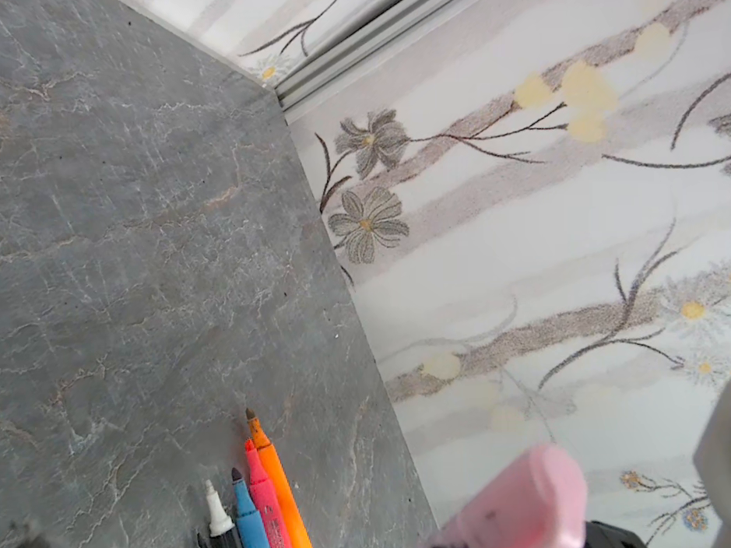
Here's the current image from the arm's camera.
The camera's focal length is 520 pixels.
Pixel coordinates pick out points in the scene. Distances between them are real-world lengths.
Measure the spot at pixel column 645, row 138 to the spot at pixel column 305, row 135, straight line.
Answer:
approximately 403 millimetres
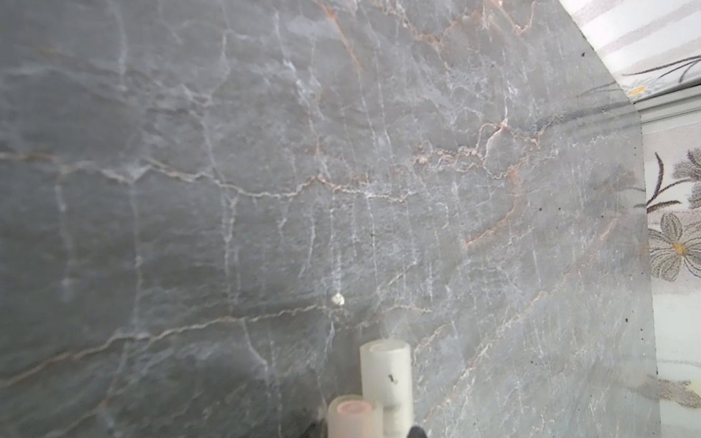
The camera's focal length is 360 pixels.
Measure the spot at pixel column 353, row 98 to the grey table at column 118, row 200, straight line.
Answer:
approximately 74 millimetres
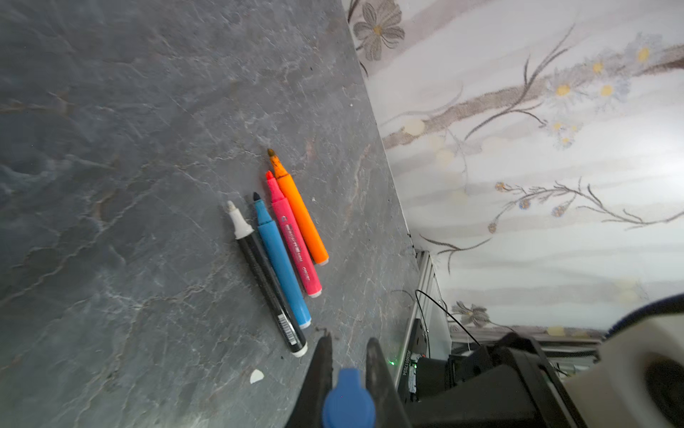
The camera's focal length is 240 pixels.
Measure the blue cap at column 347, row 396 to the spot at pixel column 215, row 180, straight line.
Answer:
approximately 167 millimetres
